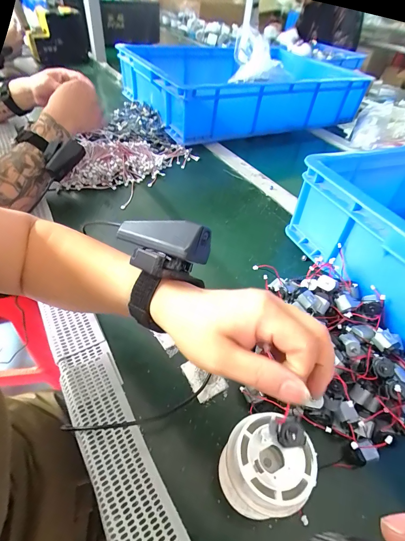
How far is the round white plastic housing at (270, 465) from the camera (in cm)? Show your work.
Edge pixels: (267, 412), (267, 519)
Real size ~ 8.3 cm
Size in pixels = 519 - 412 = 107 px
Focal length ~ 290 px
Distance from the camera = focal length * real size / size in pixels = 290 * 8.3 / 107 = 22.5 cm
